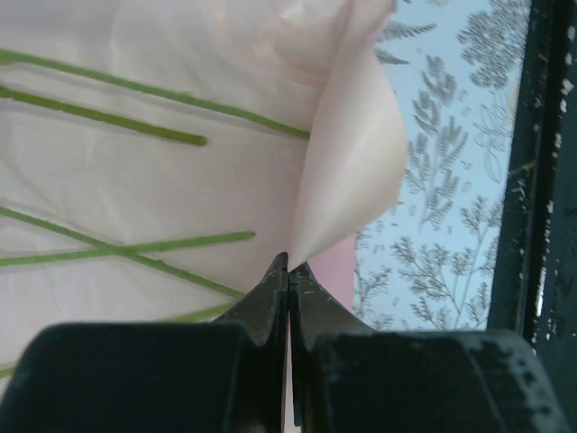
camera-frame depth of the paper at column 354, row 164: 5.4 in
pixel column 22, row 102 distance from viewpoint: 9.3 in
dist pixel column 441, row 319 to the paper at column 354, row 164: 5.9 in
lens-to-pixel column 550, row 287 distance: 8.9 in
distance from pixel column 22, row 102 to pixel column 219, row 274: 7.0 in
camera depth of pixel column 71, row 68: 9.2 in
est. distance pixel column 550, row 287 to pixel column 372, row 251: 4.6 in
